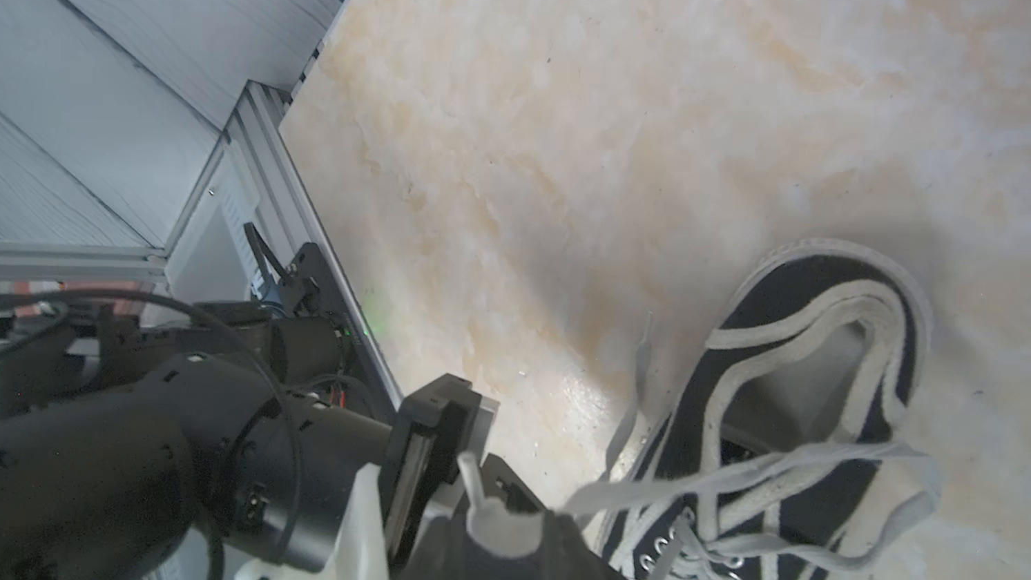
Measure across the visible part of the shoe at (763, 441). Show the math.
Actual span ≈ 11.3 cm
Edges: (688, 381), (889, 543)
Apparent span = √((889 - 688)² + (543 - 381)²) = 258 px
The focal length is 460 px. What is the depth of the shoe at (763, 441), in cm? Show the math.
Depth = focal length × actual span / apparent span = 460 × 11.3 / 258 = 20.1 cm
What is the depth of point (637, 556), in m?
0.230
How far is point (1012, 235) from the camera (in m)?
0.192
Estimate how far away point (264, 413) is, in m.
0.166
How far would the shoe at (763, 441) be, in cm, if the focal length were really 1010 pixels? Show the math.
Depth = focal length × actual span / apparent span = 1010 × 11.3 / 258 = 44.2 cm
